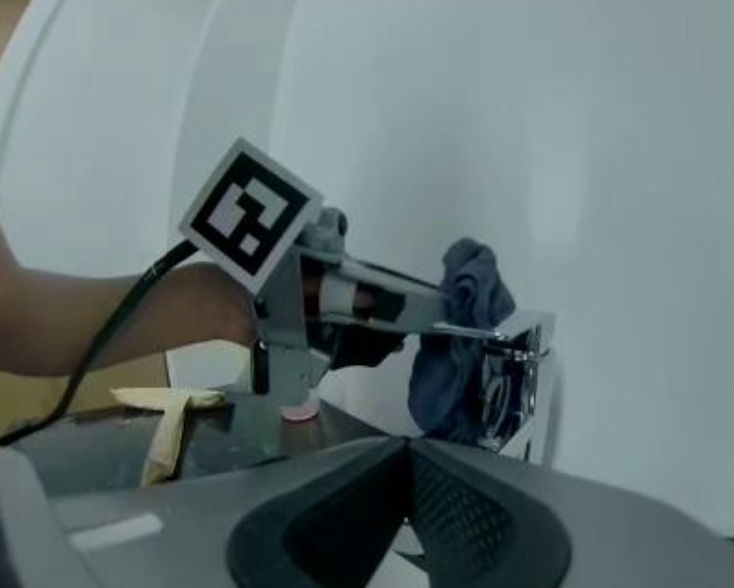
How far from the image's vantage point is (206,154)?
0.51m

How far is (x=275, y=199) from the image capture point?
14.2 cm

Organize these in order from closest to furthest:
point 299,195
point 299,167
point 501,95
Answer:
point 299,195, point 501,95, point 299,167

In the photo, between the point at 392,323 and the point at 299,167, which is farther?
the point at 299,167

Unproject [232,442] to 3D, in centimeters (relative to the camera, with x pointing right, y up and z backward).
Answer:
(-18.3, -19.3, -33.4)

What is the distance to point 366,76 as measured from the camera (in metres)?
0.37

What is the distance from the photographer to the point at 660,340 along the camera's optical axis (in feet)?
0.45

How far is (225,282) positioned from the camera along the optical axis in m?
0.17

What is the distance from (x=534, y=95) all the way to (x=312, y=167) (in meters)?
0.36

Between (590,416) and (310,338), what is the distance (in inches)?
9.07

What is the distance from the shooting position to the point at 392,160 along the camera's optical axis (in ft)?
1.09

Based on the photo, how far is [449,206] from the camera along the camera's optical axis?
10.84 inches

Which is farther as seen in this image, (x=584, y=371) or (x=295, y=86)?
(x=295, y=86)

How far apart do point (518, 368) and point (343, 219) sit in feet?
0.52

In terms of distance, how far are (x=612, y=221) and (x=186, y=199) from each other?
2.095 feet

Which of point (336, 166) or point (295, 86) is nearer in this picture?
point (336, 166)

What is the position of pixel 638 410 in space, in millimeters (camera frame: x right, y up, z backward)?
(207, -91, -146)

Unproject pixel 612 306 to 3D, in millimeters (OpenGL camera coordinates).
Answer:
(186, -9, -166)

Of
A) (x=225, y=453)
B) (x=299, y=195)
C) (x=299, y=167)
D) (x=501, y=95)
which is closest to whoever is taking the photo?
(x=299, y=195)

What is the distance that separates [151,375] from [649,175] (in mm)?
809

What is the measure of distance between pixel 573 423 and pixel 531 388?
0.10 meters

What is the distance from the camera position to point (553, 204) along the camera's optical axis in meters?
0.20

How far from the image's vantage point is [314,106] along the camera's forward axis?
465 mm
